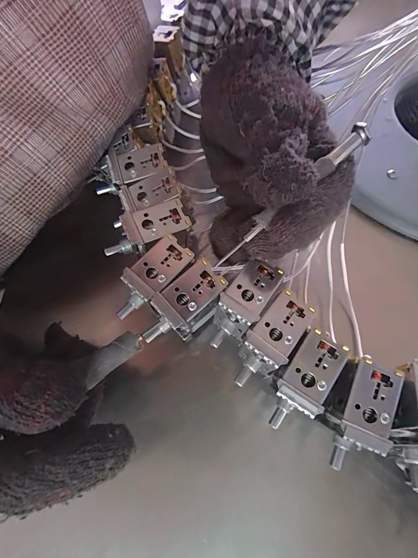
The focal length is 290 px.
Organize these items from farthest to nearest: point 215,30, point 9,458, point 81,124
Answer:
point 215,30 > point 81,124 > point 9,458

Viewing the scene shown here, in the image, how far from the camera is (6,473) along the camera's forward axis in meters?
0.113

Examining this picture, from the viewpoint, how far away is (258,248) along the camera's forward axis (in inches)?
5.95

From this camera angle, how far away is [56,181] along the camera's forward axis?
18.0 centimetres

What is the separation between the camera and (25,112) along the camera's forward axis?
16.0cm

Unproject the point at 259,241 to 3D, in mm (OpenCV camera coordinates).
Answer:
(27, -19, 151)

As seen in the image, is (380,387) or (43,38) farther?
(43,38)

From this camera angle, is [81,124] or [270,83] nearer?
[270,83]

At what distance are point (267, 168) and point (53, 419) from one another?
13.9 centimetres

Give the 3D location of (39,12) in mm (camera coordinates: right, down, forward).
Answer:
(-82, -129, 147)

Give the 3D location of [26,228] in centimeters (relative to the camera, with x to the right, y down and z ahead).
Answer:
(-11.2, -3.1, 18.2)

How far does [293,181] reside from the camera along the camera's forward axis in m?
0.122

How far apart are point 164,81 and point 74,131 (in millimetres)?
112

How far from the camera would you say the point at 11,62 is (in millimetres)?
153

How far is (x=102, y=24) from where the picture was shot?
16.7cm

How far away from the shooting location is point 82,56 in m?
0.167

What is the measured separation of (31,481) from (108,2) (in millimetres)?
239

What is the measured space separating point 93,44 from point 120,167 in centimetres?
6.3

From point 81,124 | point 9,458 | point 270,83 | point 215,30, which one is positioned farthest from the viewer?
point 215,30

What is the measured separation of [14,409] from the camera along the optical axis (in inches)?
4.46

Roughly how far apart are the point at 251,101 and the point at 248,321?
11.3cm

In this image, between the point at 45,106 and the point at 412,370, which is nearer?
the point at 412,370

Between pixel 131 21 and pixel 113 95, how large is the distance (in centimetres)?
4.3
